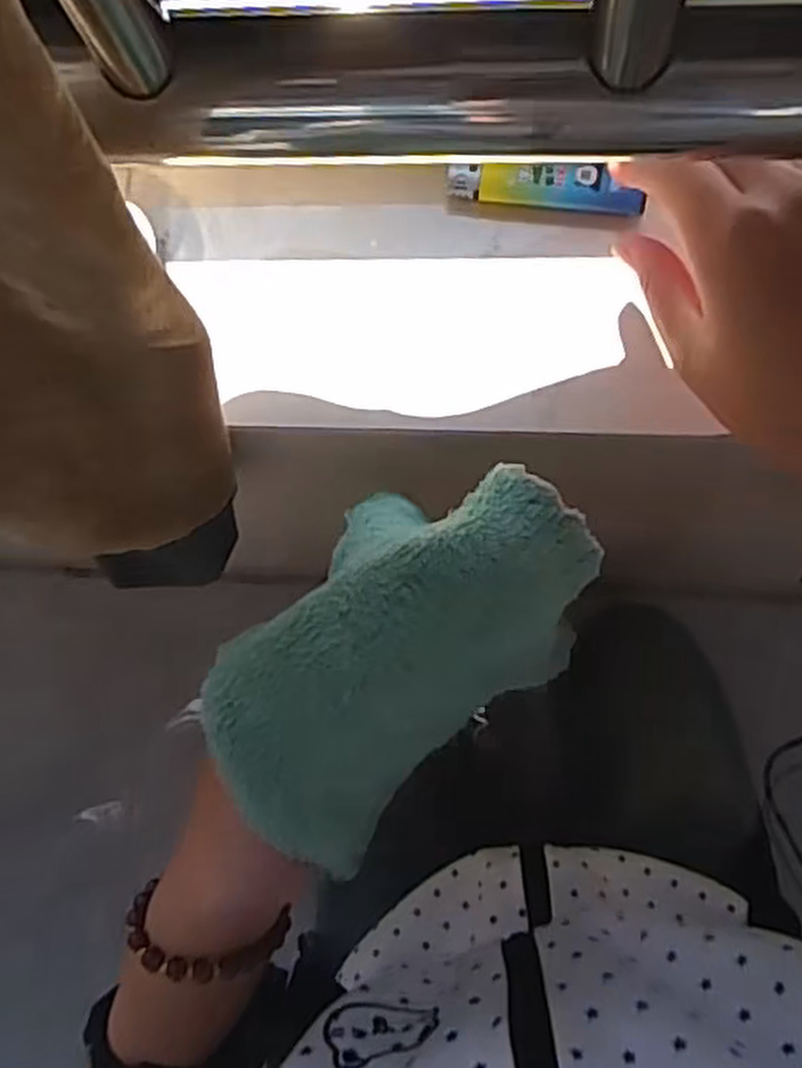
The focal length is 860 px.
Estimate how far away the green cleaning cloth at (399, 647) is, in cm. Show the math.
Endpoints: (235, 804), (556, 488)
Real size ≈ 15.1 cm
Size in pixels = sqrt((556 - 235)^2 + (804 - 488)^2) = 450 px
Depth = focal length * real size / size in pixels = 860 * 15.1 / 450 = 28.9 cm
